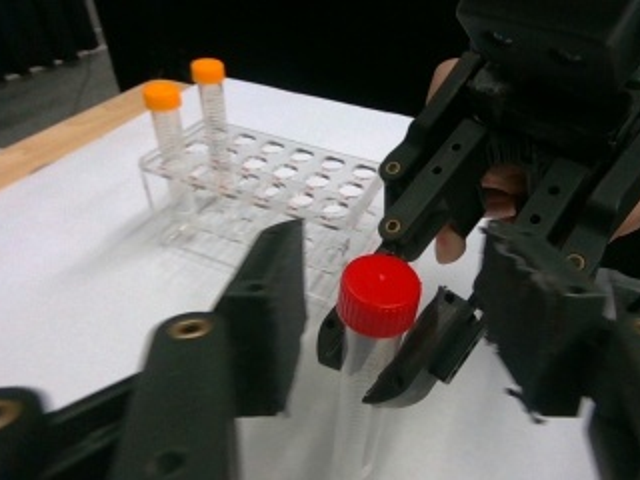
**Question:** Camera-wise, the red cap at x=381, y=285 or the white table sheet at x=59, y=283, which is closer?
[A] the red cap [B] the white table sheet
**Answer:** [A]

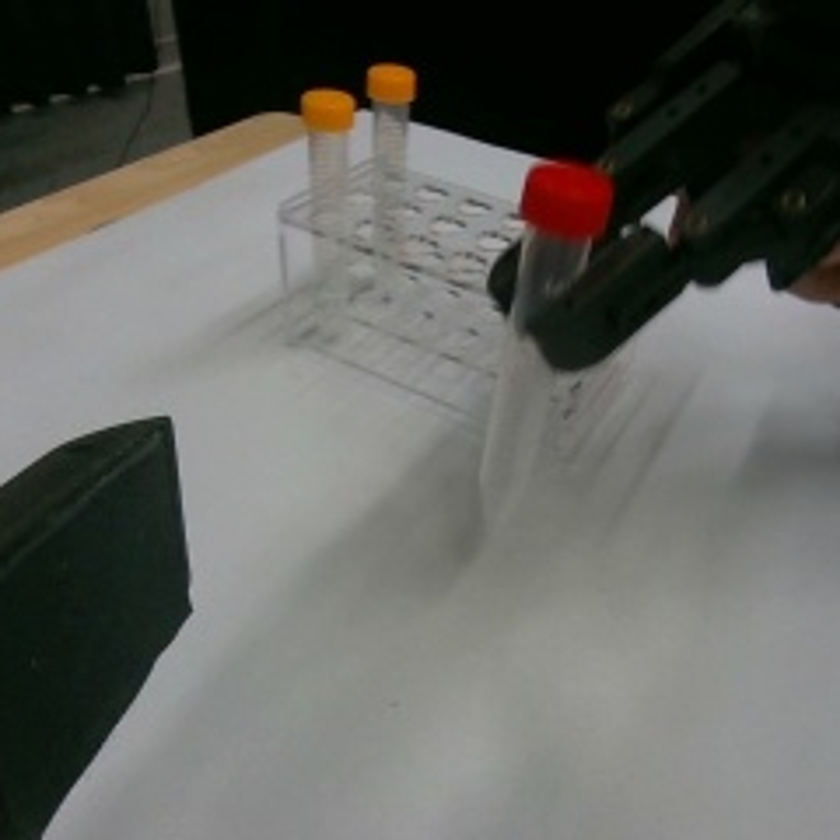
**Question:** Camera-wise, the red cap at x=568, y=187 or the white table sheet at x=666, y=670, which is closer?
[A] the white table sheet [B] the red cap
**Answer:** [B]

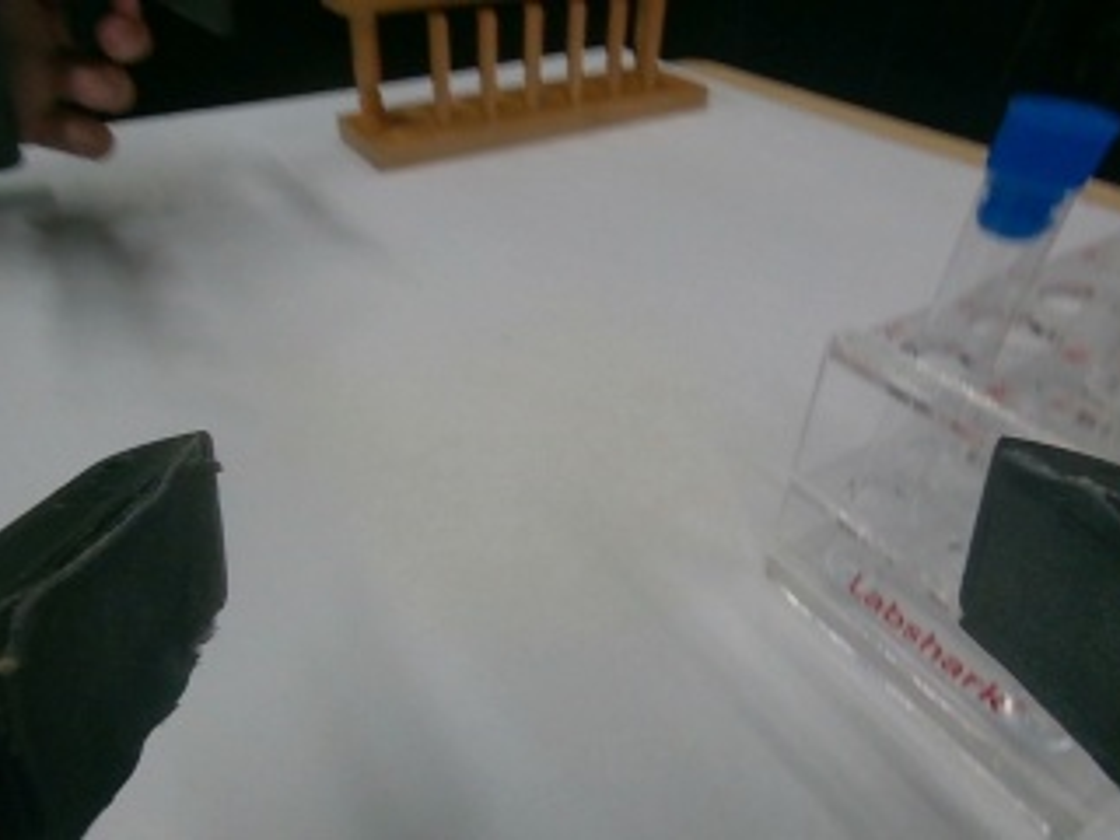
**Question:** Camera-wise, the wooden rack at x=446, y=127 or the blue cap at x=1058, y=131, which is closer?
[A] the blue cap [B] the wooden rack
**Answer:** [A]

